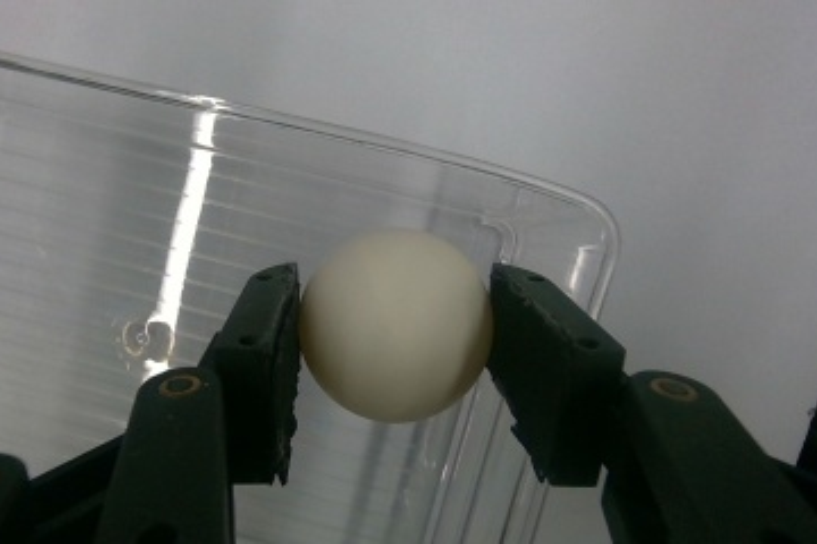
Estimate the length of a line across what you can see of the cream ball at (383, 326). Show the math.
Actual size ≈ 3.7 cm
Edge pixels: (300, 326), (491, 326)
Size in the image = 491 − 300 = 191 px
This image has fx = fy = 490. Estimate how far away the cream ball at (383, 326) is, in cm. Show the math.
Depth = focal length × actual size ÷ size in the image = 490 × 3.7 ÷ 191 = 9.5 cm
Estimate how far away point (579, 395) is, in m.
0.07
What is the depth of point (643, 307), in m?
0.19
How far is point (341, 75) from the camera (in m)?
0.18
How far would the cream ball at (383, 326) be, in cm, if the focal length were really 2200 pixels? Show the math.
Depth = focal length × actual size ÷ size in the image = 2200 × 3.7 ÷ 191 = 42.6 cm
